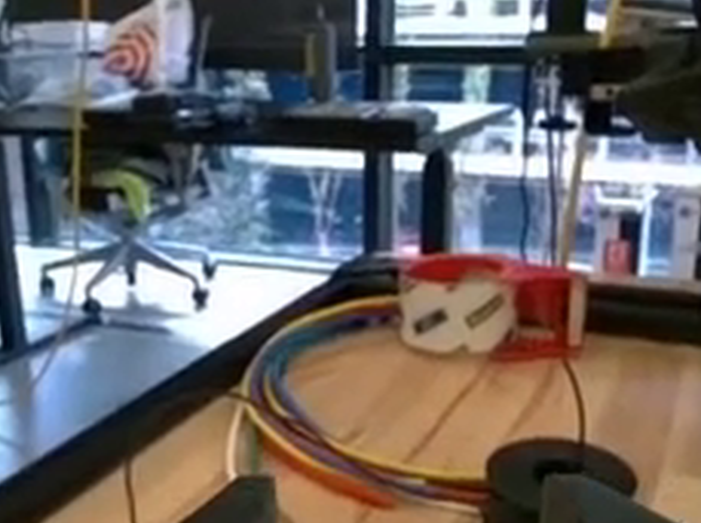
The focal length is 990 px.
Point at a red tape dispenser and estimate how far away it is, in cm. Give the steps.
Position in the image: (494, 307)
Opposite edges: (399, 298), (582, 315)
Size in the image = sqrt((582 - 399)^2 + (315 - 298)^2) = 184 px
Physical size: about 12.9 cm
Depth = focal length * physical size / size in the image = 990 * 12.9 / 184 = 69.4 cm
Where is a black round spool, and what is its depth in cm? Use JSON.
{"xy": [515, 518], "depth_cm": 44.3}
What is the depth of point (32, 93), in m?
2.824
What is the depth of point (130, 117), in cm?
236.5
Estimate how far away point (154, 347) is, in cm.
324.0
